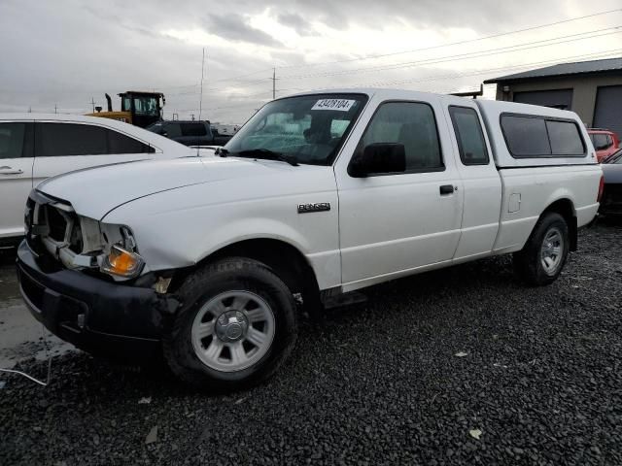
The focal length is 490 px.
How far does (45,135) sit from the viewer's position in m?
5.52

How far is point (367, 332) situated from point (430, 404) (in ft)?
3.53

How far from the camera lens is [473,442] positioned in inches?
98.7

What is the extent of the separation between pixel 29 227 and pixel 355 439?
245 cm

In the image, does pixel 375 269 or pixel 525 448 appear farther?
pixel 375 269

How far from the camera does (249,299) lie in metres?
2.89

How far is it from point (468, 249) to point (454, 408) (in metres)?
1.75

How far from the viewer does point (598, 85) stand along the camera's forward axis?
24750mm

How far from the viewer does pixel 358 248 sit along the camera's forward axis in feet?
11.1

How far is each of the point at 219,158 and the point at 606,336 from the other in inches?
131

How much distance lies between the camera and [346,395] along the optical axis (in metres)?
2.92

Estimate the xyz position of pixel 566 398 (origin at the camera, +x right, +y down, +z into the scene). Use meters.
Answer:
(1.53, 0.99, 2.94)

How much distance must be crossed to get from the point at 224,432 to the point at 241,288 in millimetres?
765

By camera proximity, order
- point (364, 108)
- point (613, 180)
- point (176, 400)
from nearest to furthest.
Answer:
point (176, 400) < point (364, 108) < point (613, 180)

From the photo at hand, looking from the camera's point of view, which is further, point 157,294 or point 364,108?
point 364,108

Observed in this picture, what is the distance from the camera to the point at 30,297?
299 cm

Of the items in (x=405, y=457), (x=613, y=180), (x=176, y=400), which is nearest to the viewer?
(x=405, y=457)

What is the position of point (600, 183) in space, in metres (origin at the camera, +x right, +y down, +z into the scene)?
(3.29, -0.56, 5.57)

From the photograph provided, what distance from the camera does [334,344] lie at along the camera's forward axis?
3648mm

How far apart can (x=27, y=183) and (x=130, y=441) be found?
12.9 ft

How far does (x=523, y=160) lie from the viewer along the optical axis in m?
4.64

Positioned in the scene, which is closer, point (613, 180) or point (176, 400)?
point (176, 400)

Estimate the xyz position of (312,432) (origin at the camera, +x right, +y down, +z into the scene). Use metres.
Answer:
(0.01, 1.04, 2.55)
